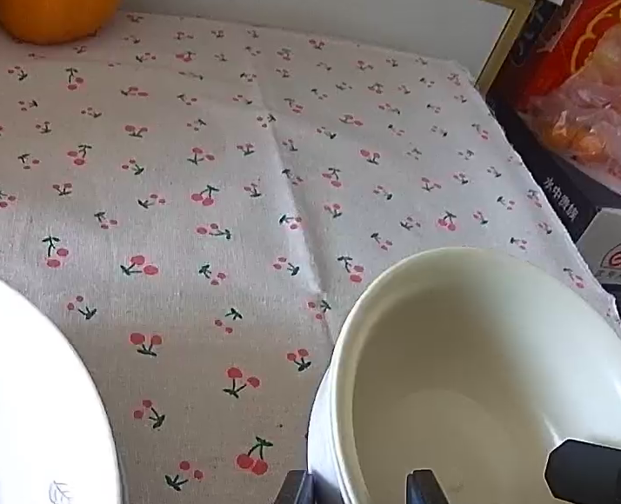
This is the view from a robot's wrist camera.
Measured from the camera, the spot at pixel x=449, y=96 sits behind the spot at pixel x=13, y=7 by 142 millimeters.
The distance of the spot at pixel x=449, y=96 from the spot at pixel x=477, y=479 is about 415 millimeters.
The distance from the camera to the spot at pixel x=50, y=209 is 309 millimeters.
